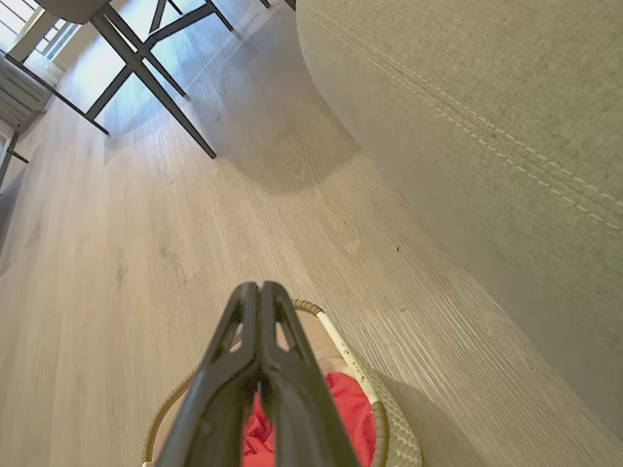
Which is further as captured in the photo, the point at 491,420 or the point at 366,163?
the point at 366,163

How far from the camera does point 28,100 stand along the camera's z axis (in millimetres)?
2630

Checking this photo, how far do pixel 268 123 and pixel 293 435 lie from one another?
982mm

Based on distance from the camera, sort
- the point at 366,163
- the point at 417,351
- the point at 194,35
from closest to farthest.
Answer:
1. the point at 417,351
2. the point at 366,163
3. the point at 194,35

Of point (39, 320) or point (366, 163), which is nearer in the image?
point (366, 163)

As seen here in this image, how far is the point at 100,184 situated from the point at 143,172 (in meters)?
0.319

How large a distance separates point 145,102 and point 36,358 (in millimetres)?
1020

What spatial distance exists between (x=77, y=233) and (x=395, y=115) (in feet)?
4.611

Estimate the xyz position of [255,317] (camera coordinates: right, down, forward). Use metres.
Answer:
(-0.012, 0.018, 0.092)

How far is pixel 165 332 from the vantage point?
0.843 m

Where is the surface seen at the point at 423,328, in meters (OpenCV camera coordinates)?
(0.133, 0.115, 0.549)

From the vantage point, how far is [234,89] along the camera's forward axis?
1204mm

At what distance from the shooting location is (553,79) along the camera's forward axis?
21.0cm

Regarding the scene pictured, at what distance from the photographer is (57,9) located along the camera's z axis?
81.6cm

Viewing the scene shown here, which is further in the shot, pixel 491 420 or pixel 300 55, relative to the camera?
pixel 300 55

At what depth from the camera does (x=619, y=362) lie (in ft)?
0.732

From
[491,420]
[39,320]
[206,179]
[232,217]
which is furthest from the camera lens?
[39,320]

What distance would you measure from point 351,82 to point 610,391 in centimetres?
27.4

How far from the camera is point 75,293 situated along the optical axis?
1.189 meters

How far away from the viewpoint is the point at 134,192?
127.8 cm

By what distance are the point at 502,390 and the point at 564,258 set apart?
299 mm

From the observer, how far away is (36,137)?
2.758 m

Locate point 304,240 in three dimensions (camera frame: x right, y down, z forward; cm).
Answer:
(-1.2, 1.1, 74.0)
